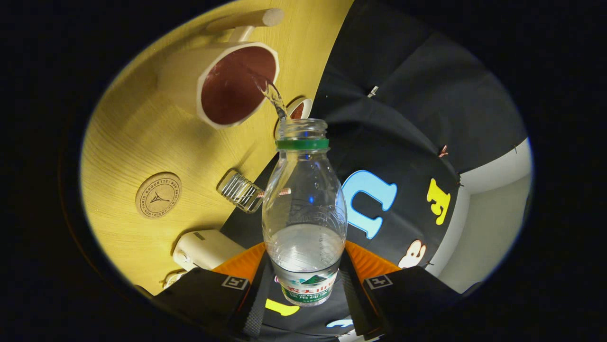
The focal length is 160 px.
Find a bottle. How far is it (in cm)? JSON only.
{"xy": [304, 220], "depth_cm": 9.2}
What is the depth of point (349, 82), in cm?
75.3
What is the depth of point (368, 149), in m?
0.78
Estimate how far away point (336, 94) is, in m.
0.81
